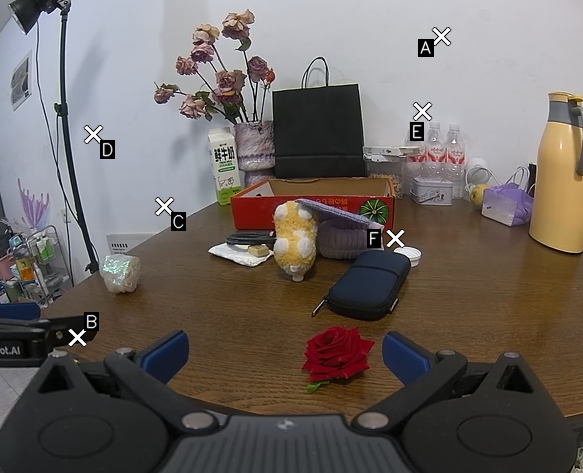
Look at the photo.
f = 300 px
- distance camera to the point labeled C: 46 inches
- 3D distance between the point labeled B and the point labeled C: 44 inches
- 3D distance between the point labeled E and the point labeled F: 20 inches
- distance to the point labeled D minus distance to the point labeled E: 14 inches
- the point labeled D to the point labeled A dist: 59 inches
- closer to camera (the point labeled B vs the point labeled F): the point labeled B
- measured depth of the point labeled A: 27 inches
